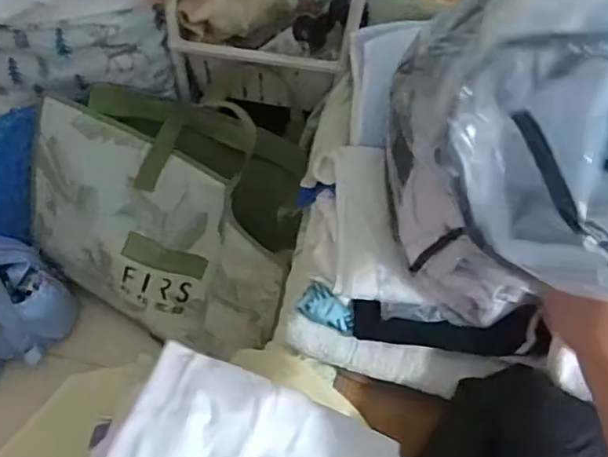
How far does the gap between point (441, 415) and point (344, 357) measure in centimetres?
11.8

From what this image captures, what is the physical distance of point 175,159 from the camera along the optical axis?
84.9 cm

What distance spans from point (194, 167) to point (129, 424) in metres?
0.53

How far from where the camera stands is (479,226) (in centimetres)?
35.5

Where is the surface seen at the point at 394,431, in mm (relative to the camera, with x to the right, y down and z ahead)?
(95, 217, 592)

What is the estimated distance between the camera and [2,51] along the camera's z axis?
0.80m

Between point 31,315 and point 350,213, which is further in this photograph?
point 31,315

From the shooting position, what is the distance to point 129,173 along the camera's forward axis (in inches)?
33.67

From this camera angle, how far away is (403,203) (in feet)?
1.87

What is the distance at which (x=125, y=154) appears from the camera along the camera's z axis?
2.766 ft

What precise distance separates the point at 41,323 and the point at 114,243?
0.24 metres

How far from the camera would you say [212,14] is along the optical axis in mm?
813

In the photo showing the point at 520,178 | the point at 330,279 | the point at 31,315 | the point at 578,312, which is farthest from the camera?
the point at 31,315

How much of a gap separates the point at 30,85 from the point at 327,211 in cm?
51.2

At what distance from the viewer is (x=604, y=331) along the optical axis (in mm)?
378

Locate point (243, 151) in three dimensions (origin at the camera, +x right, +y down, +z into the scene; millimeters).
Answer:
(-86, -102, 801)

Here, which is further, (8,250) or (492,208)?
(8,250)

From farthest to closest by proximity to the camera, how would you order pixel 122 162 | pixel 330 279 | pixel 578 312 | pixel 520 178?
pixel 122 162
pixel 330 279
pixel 578 312
pixel 520 178

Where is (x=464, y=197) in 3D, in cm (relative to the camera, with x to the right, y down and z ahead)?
(9.7, -1.7, 35.6)

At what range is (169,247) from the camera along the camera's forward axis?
89.6 centimetres

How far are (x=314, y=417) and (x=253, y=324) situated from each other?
1.458 feet

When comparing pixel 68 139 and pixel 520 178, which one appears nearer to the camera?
pixel 520 178

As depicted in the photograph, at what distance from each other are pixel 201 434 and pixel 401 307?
27.0 centimetres
